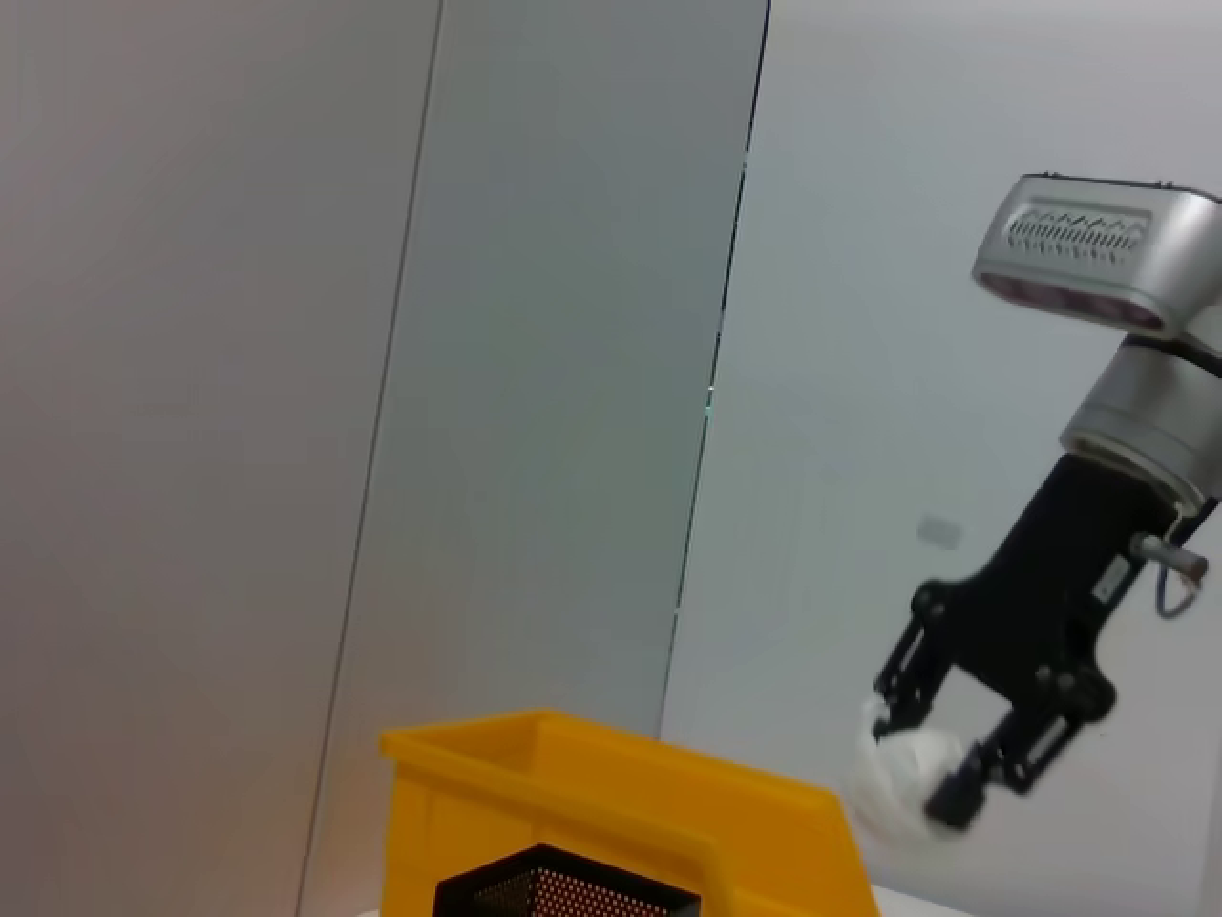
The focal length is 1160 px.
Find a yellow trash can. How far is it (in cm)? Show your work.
Location: (757, 841)
Endpoints: (392, 813), (842, 813)
Size in the image = 842 - 392 = 450 px
Physical size ≈ 21.8 cm
Depth = focal length × physical size / size in the image = 1160 × 21.8 / 450 = 56.2 cm
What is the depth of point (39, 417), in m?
0.44
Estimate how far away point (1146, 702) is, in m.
0.81
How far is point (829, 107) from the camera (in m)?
0.94
